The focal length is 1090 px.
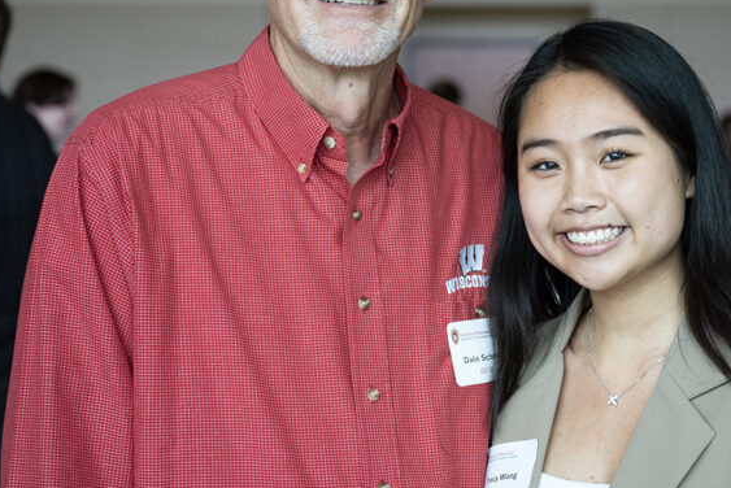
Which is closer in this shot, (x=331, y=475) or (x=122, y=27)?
(x=331, y=475)

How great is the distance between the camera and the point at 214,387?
1555mm

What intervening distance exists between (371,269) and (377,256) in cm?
3

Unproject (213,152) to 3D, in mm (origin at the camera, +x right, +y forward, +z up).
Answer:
(-231, 1667, 139)

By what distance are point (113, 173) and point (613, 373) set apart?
0.82 meters

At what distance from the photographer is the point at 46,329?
4.94ft

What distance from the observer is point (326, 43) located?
5.43ft

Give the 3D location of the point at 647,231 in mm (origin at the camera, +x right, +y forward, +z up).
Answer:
(409, 1567, 18)

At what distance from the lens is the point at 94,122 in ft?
5.35

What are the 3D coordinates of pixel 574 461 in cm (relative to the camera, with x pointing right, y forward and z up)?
(32, 165, -33)

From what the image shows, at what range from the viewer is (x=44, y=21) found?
8690mm

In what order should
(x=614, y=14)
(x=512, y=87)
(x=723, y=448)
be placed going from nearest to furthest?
1. (x=723, y=448)
2. (x=512, y=87)
3. (x=614, y=14)

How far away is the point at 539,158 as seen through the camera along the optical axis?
64.9 inches

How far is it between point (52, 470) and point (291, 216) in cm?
49

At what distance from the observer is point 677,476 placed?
4.83 feet

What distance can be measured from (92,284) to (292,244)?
0.97 feet

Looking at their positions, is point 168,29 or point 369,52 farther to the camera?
point 168,29

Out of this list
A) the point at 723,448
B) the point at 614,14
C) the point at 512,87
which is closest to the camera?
the point at 723,448

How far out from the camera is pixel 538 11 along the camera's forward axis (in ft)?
29.0

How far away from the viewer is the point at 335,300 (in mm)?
1630

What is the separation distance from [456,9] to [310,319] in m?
7.54

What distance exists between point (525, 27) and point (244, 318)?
7732 mm

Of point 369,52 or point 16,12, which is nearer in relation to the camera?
point 369,52
